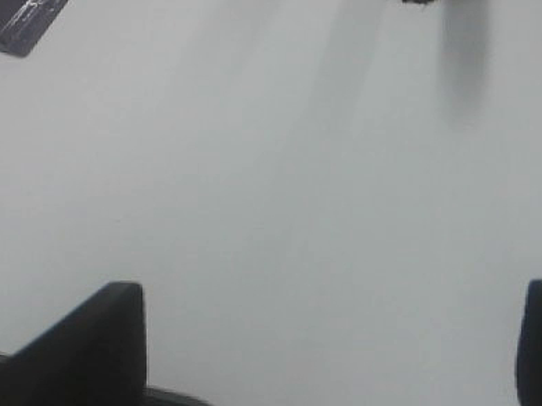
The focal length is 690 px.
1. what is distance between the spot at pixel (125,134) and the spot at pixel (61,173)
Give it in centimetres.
4.5 centimetres
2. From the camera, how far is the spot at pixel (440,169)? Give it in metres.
0.410 metres
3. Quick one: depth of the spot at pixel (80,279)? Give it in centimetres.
40.3 centimetres
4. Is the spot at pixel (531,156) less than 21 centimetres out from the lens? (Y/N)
N
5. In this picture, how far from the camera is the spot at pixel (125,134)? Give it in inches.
18.1 inches
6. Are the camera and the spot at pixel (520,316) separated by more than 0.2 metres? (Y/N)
Y
